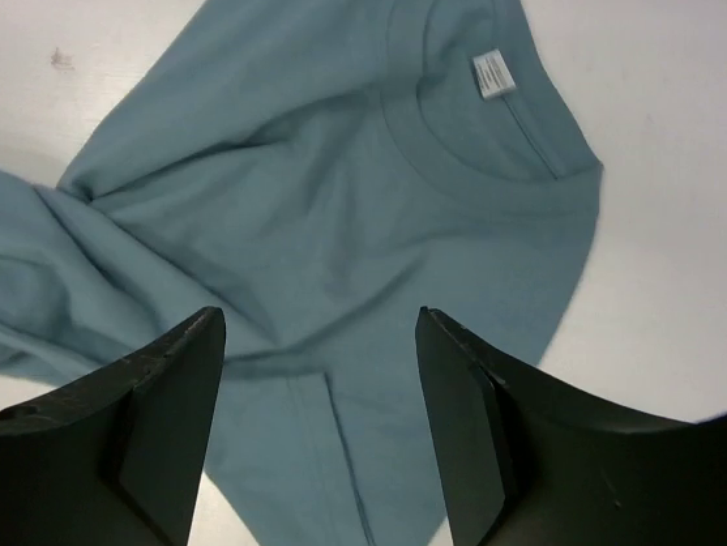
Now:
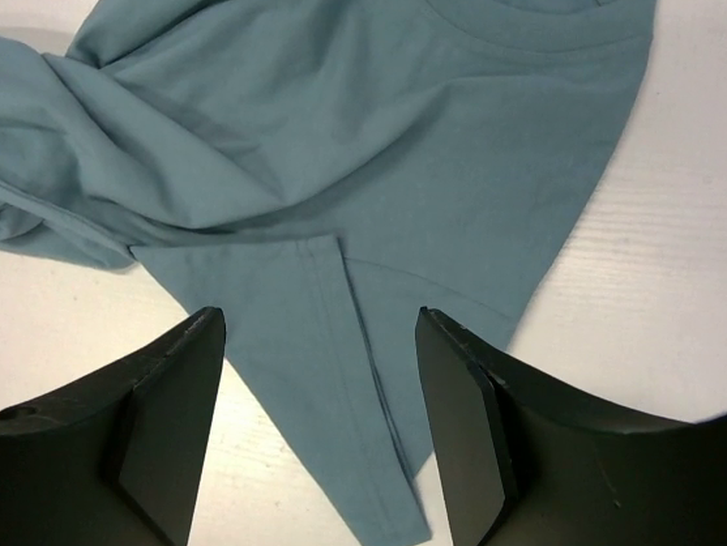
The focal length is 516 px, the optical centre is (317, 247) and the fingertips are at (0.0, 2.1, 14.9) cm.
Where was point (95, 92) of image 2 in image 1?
[90, 230]
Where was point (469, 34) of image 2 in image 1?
[444, 194]
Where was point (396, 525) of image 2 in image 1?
out of view
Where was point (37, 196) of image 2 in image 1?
[27, 334]
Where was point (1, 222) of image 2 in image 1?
out of view
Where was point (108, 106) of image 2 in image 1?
[102, 244]
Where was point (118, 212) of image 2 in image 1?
[109, 344]
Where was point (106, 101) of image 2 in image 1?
[100, 239]
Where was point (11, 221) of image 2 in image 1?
out of view
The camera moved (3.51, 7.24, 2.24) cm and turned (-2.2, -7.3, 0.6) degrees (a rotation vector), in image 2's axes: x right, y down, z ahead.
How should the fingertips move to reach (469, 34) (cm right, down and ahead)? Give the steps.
Same point in image 1: (444, 194)
Lens distortion: small
With the camera's turn undone = (444, 194) rotated by (2.2, 7.3, -0.6) degrees = (517, 170)
Shift in y = 170 − 34 = 136 px
Pixels from centre = 170 − 247 = -77 px
Depth = (focal length × move down − pixels from centre × move ahead) / shift = (516 × 7.24 − (-77) × 2.24) / 136 = (3735.84 − (-172.48)) / 136 = 3908.32 / 136 = 28.7 cm
Right of the camera = (x − centre x) × depth / focal length = (469 − 317) × 28.7 / 516 = 8.5 cm
Down from the camera = (y − centre y) × depth / focal length = (34 − 247) × 28.7 / 516 = -11.8 cm
Offset = (right, down, depth) − fingertips = (8.5, -11.8, 28.7) − (0.0, 2.1, 14.9) = (8.5, -13.9, 13.8) cm
Would closing now pinch that exact spot? no
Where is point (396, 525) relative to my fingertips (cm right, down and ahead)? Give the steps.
Same point in image 1: out of view, so can't triangulate
Estimated depth ≈ 29.5 cm
Right of the camera ≈ 4.5 cm
Down from the camera ≈ 16.1 cm
Offset = (right, down, depth) − fingertips = (4.5, 16.1, 29.5) − (0.0, 2.1, 14.9) = (4.5, 14.0, 14.6) cm
Would closing now pinch that exact spot? no
